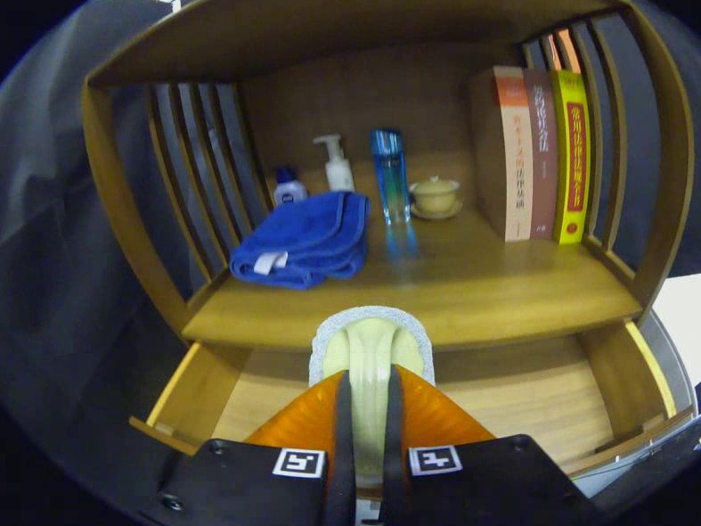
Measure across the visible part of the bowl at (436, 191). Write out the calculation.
Physical size ~ 8.0 cm
Edge pixels: (410, 190), (455, 199)
Size in the image = sqrt((455 - 410)**2 + (199 - 190)**2) = 46 px
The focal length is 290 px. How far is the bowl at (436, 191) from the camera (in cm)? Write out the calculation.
Depth = focal length * physical size / size in the image = 290 * 8.0 / 46 = 50.4 cm
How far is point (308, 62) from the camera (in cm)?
42.5
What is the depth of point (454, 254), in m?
0.396
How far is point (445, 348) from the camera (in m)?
0.255
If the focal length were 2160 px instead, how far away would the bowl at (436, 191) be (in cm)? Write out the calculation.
Depth = focal length * physical size / size in the image = 2160 * 8.0 / 46 = 375.7 cm
